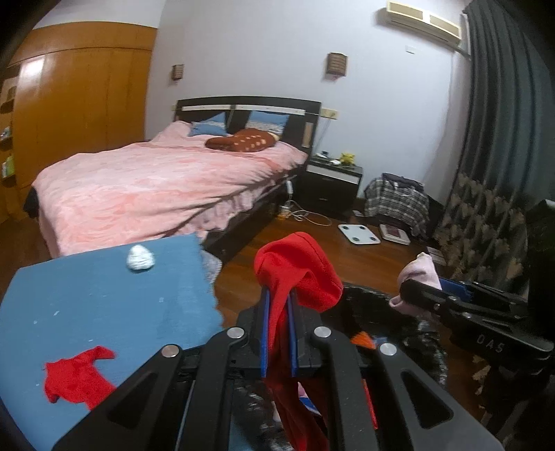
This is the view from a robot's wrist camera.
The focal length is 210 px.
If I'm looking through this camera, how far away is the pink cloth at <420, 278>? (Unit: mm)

142

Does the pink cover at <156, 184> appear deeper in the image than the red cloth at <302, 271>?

Yep

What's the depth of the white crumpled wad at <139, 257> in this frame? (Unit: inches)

13.7

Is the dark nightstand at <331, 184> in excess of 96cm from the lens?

Yep

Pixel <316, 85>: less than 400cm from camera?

Yep

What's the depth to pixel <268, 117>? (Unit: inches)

73.7

